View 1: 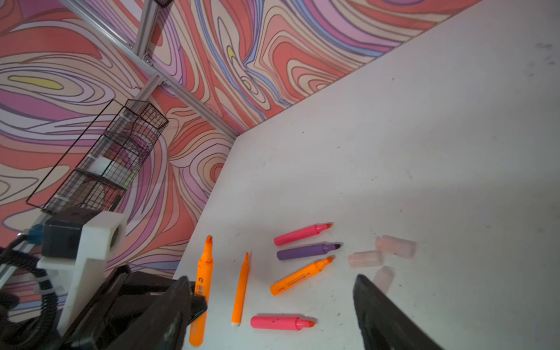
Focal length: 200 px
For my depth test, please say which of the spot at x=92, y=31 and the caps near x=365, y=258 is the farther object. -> The spot at x=92, y=31.
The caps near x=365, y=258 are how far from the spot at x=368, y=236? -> About 1.1 in.
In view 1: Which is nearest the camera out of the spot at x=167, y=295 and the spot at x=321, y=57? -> The spot at x=167, y=295.
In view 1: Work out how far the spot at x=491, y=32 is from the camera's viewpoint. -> About 11.2 in.
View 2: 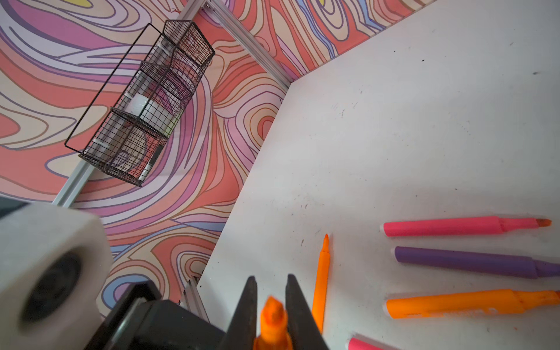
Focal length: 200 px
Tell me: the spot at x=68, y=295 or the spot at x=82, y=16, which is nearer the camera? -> The spot at x=68, y=295.
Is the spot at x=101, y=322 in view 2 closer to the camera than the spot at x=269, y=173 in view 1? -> Yes.
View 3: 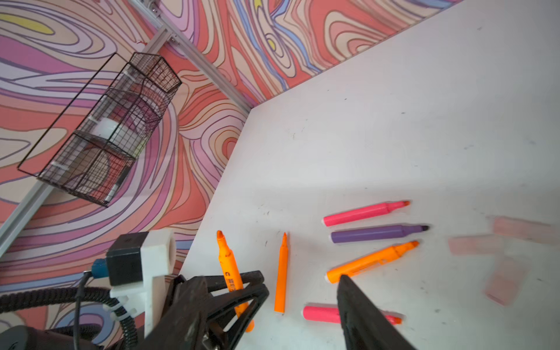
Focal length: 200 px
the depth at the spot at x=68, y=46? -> About 19.9 in.
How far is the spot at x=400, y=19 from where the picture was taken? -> About 17.1 in.
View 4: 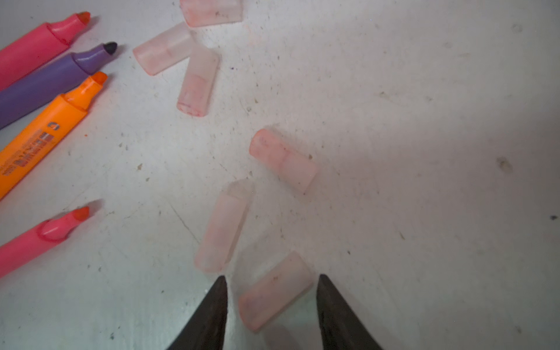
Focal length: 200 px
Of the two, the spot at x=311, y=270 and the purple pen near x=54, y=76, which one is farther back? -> The purple pen near x=54, y=76.
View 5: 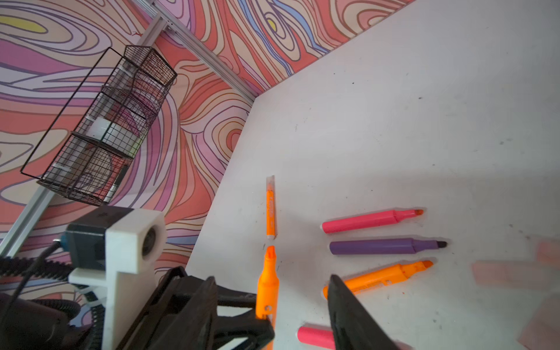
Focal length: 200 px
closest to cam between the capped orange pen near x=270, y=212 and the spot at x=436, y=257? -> The spot at x=436, y=257.
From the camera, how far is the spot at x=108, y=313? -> About 4.9 in.
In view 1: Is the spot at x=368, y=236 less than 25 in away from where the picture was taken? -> Yes.
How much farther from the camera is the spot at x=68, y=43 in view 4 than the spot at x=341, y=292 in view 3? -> 2.0 in.
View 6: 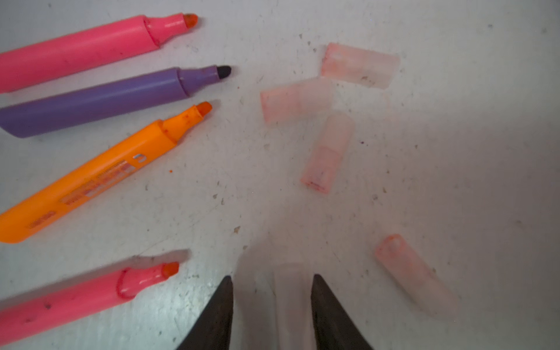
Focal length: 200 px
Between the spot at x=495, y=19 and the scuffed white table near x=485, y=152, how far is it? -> About 2.9 in.
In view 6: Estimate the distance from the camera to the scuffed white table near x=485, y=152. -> About 4.1 in.
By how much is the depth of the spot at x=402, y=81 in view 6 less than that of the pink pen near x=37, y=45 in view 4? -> 0.9 in.
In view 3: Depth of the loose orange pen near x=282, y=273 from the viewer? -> About 12.9 in.
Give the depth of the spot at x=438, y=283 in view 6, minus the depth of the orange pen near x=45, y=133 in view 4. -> -1.1 in.
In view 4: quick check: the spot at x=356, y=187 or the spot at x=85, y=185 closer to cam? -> The spot at x=356, y=187.
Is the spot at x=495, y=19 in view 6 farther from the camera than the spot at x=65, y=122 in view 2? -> No.
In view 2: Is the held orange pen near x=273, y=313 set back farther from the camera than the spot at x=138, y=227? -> No.
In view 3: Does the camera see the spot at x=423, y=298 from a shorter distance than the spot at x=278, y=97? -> Yes.
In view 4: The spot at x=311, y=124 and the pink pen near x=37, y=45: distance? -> About 7.5 in.
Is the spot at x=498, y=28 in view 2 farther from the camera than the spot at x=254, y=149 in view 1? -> No.
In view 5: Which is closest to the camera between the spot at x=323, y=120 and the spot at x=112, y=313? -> The spot at x=112, y=313.
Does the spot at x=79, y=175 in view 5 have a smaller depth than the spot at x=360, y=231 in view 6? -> No.
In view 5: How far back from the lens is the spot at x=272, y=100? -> About 25.4 in.
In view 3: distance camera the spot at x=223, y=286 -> About 8.3 in.
